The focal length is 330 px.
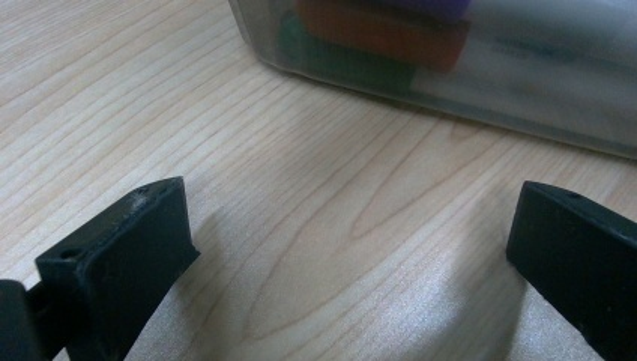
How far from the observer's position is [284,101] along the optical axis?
0.121m

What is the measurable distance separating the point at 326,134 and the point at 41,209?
0.095m

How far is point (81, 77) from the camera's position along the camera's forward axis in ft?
0.405

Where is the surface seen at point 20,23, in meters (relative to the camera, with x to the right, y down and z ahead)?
(-0.124, -0.065, 0.135)

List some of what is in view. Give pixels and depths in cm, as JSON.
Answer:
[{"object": "box", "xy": [451, 83], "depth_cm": 10.5}]

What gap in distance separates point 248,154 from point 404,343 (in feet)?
0.247

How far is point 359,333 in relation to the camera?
9.0 cm

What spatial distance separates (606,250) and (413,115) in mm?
73

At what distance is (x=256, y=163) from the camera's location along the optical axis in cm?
11.0

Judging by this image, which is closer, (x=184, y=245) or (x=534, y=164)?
(x=184, y=245)

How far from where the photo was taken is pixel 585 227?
0.214ft

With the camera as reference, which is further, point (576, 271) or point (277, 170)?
point (277, 170)

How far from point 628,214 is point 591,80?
49 mm

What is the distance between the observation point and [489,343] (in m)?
0.089

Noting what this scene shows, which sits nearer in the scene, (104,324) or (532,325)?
(104,324)

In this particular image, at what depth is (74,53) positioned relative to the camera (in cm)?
12.8

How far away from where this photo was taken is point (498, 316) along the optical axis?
9.2 centimetres

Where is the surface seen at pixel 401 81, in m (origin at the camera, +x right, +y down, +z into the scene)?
(0.028, -0.034, 0.111)
